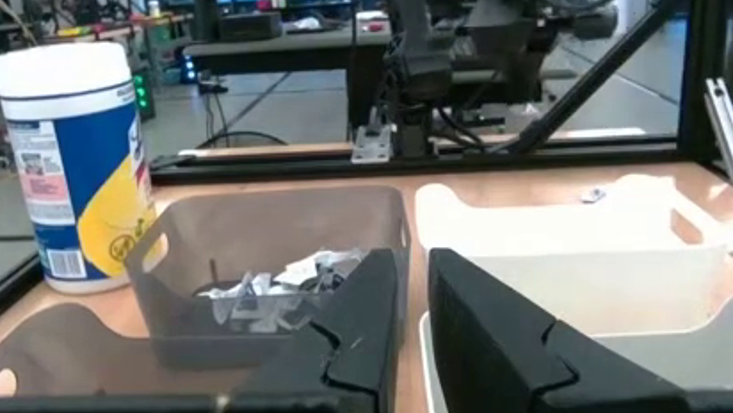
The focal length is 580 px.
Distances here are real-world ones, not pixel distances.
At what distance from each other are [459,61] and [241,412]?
707 mm

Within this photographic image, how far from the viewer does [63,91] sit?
439 millimetres

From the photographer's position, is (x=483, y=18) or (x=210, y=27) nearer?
(x=483, y=18)

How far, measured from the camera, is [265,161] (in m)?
0.831

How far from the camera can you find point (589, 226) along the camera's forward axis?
48.8cm

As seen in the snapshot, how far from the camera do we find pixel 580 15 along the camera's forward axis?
522mm

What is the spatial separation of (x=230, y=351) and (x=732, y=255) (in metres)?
0.427

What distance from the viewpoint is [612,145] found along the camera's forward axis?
2.581ft

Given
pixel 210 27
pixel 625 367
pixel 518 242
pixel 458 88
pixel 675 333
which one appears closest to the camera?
pixel 625 367

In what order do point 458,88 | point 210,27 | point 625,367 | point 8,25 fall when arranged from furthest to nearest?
point 8,25, point 210,27, point 458,88, point 625,367

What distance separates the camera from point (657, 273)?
0.371m

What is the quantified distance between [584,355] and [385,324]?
2.4cm

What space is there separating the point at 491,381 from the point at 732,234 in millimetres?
569

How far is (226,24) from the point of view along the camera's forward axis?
3.809ft

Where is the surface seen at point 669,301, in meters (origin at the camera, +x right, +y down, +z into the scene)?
(0.197, 0.061, 0.382)

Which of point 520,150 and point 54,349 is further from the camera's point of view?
point 520,150

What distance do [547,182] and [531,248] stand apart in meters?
0.232

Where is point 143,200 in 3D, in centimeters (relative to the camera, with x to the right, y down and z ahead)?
(-20.4, -0.6, 52.2)

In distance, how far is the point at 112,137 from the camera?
0.471 meters

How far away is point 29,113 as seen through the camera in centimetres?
44.1

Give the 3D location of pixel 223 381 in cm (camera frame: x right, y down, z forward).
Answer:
(-9.6, 11.7, 39.1)

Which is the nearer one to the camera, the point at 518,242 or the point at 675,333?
the point at 675,333

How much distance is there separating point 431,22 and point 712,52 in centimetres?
33.5
